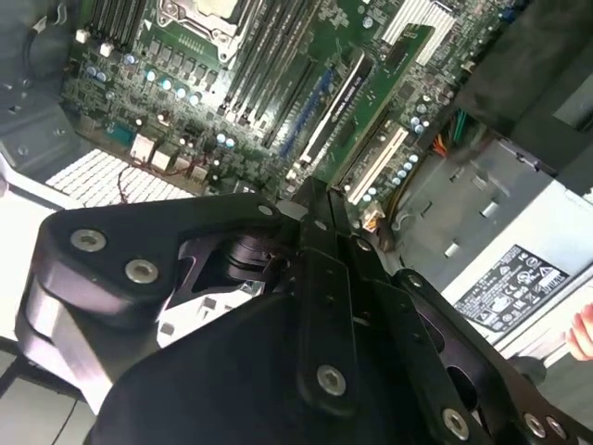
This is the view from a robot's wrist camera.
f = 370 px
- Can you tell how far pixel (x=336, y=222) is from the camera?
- 140 millimetres
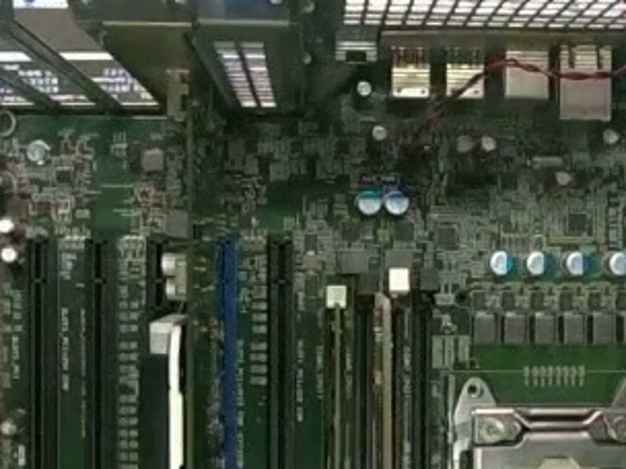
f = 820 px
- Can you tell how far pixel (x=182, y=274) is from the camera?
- 218 millimetres
